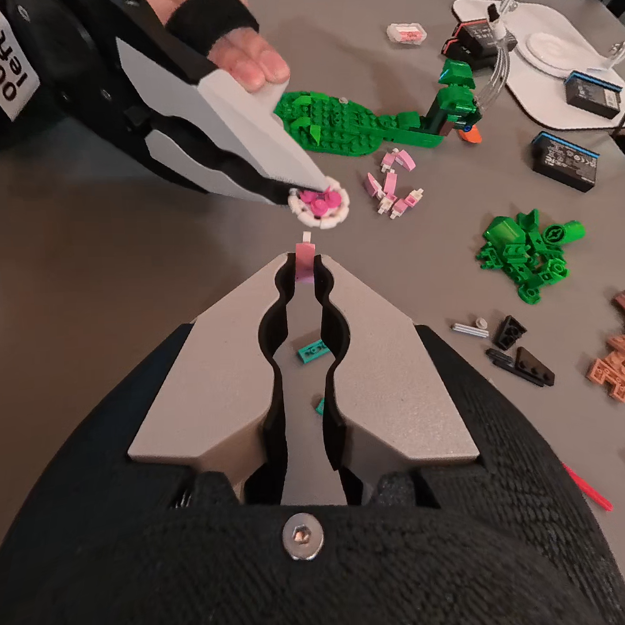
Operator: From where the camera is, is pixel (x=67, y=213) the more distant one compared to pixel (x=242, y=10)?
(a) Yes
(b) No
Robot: a
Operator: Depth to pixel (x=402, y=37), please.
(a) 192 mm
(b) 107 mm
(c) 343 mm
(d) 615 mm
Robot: c
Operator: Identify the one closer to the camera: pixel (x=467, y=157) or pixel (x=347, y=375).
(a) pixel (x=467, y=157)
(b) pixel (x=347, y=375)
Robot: b
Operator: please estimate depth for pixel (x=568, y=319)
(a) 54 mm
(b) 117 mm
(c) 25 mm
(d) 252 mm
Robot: d
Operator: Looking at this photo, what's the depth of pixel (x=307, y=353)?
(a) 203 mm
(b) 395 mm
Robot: a
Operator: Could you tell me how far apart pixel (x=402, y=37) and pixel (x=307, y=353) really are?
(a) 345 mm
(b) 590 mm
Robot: a
